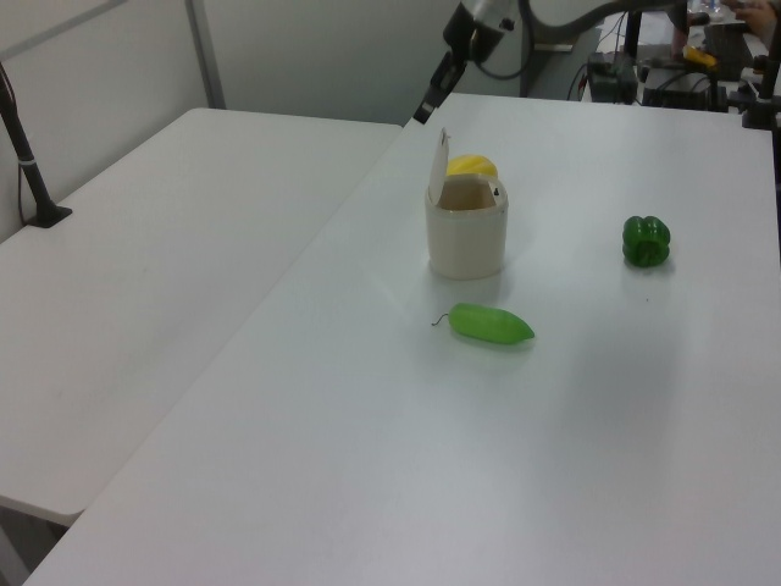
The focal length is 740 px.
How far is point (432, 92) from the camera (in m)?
1.049
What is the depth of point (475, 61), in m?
1.028
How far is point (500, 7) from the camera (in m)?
0.965
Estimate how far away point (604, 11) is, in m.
0.840
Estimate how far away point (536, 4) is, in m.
0.855
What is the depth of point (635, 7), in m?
0.830
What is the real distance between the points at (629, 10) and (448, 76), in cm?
27.3
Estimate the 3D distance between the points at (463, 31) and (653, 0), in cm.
26.7
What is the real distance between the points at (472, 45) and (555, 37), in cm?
16.0
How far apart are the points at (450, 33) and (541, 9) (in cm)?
18.9
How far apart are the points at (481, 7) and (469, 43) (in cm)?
5.1
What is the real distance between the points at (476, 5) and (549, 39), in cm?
13.6
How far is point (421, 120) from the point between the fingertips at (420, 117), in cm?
0.8
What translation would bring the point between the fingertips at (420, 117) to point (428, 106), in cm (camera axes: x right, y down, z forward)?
1.2, -1.0, -2.7
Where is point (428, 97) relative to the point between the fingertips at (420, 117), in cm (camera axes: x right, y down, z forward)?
1.0, -1.7, -5.6
